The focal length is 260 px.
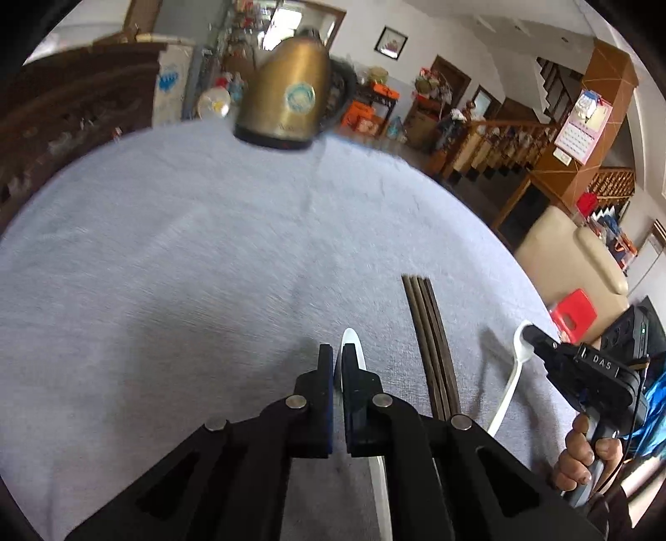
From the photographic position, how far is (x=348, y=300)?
0.687ft

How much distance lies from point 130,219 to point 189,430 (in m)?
0.20

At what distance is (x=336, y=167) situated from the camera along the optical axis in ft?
1.32

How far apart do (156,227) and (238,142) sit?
256mm

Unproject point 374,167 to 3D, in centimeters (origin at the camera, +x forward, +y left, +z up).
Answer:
(47.1, -8.5, 23.9)

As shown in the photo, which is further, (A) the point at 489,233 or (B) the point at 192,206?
(A) the point at 489,233

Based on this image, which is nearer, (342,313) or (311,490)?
(311,490)

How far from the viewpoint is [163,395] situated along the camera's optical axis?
0.369 feet

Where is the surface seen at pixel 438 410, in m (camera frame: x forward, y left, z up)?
(0.162, -0.080, -0.093)

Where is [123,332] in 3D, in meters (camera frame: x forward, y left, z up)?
(0.123, 0.135, -0.030)

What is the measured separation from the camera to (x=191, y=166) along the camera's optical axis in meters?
0.27

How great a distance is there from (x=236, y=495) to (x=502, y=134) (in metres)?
3.78

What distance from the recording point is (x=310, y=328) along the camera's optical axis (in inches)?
7.05

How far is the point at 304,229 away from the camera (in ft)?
0.83

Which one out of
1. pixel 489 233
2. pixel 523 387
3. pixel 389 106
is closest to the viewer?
pixel 523 387

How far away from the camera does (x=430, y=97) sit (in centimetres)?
363.2

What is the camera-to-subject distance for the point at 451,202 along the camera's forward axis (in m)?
0.51

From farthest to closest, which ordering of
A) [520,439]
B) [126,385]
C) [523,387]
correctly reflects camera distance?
[523,387]
[520,439]
[126,385]

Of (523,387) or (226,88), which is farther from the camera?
(226,88)

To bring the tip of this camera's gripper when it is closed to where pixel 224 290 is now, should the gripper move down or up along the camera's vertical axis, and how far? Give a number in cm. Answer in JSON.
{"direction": "up", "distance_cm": 3.1}

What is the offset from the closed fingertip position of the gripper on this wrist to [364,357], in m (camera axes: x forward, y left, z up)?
(0.047, -0.024, -0.017)

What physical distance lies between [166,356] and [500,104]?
6.66 metres

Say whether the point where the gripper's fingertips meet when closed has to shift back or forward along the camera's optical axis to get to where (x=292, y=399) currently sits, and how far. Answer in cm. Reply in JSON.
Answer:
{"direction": "back", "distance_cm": 5.4}

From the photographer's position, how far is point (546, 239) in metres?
1.29

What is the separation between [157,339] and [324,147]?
45.5cm

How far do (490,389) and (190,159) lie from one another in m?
0.45

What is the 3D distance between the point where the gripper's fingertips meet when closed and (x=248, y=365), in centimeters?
5.5
